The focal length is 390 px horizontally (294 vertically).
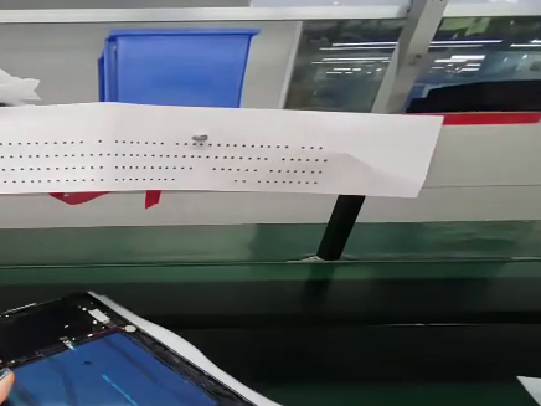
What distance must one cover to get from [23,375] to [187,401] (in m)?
0.12

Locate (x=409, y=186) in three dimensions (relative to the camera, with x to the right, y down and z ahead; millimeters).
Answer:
(81, -10, 315)

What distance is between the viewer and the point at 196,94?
636 millimetres

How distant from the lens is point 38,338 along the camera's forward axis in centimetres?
24.0

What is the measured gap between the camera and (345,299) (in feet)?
4.01

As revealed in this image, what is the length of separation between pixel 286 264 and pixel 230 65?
0.75 metres

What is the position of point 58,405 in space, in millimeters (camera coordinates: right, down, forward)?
(-119, 163, 185)

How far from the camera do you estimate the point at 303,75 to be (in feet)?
12.16

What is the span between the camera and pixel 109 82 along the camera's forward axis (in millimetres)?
581

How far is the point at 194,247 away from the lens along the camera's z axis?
3.867 feet

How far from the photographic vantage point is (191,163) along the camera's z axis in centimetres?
26.2

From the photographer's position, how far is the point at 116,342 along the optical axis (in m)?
0.27

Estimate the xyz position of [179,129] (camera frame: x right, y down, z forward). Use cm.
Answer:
(-5.5, -6.0, 25.3)

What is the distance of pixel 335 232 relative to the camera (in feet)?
3.80
